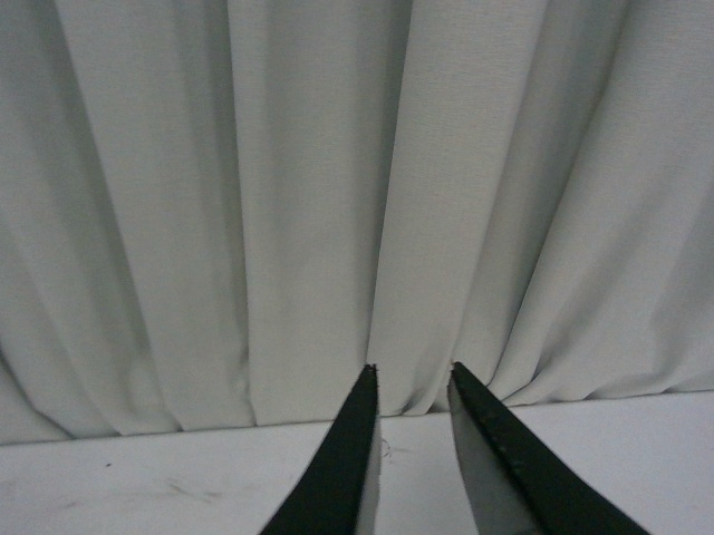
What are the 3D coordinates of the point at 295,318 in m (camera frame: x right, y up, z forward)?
(-0.047, -0.034, 0.332)

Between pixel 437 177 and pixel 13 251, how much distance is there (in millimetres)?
287

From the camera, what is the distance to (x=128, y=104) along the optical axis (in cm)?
23.5

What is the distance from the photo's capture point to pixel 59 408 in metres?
0.395

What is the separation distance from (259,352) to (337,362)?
65 millimetres

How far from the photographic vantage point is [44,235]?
0.923 feet

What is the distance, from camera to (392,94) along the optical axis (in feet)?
0.815

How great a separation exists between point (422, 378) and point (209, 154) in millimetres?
258

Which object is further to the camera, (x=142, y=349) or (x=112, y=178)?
(x=142, y=349)

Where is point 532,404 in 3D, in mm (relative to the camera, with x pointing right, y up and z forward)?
(181, -136, 458)

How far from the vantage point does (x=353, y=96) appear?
9.64 inches

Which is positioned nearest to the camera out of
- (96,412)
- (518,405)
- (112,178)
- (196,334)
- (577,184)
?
(112,178)

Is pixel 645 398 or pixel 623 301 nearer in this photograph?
pixel 623 301

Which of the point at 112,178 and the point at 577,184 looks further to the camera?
the point at 577,184

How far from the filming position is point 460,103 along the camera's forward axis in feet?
0.794

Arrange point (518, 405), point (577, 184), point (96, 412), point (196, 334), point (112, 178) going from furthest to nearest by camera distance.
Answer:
1. point (518, 405)
2. point (96, 412)
3. point (196, 334)
4. point (577, 184)
5. point (112, 178)

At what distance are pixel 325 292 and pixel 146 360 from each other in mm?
160

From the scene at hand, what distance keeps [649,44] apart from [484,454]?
0.265m

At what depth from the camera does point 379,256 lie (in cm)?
31.0

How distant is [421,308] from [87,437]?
352 mm

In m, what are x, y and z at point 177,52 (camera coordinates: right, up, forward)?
(-0.091, 0.112, 0.224)

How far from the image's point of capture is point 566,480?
63 mm

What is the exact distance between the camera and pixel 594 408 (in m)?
0.458
